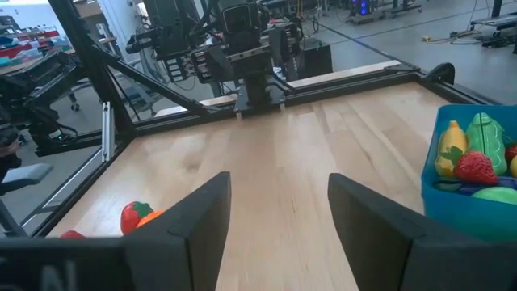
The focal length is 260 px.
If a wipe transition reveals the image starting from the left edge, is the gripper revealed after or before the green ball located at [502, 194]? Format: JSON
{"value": "before"}

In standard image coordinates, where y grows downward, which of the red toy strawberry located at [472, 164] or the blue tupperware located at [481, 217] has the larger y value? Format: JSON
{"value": "the blue tupperware"}

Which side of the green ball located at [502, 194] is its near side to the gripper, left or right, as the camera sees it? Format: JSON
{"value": "left"}

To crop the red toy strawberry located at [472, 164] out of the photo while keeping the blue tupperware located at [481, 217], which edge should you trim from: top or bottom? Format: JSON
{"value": "top"}

